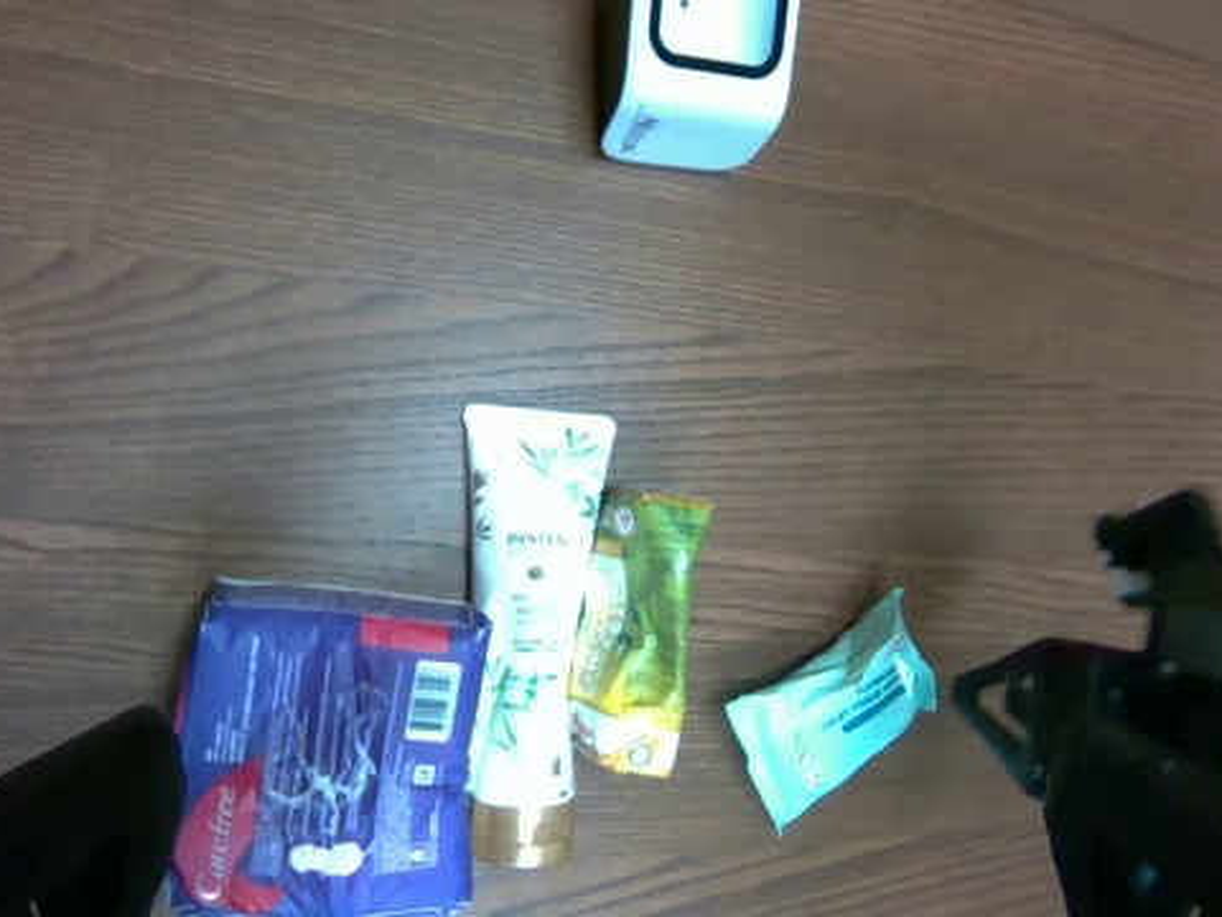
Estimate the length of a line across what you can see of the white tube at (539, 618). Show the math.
Actual size ≈ 21.4 cm
Edges: (539, 411), (539, 864)
Size in pixels = 864 - 411 = 453 px
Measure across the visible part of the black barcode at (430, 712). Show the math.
Actual size ≈ 3.2 cm
Edges: (427, 740), (438, 664)
Size in pixels = √((438 - 427)² + (740 - 664)²) = 77 px
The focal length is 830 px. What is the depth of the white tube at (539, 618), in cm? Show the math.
Distance = focal length · actual size / size in pixels = 830 · 21.4 / 453 = 39.2 cm
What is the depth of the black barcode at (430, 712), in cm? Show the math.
Distance = focal length · actual size / size in pixels = 830 · 3.2 / 77 = 34.5 cm
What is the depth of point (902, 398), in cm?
50.5
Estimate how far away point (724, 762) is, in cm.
45.0
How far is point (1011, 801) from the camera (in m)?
0.506
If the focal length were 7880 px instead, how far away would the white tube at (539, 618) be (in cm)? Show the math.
Distance = focal length · actual size / size in pixels = 7880 · 21.4 / 453 = 372.3 cm
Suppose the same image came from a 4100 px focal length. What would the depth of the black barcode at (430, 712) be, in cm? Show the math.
Distance = focal length · actual size / size in pixels = 4100 · 3.2 / 77 = 170.4 cm
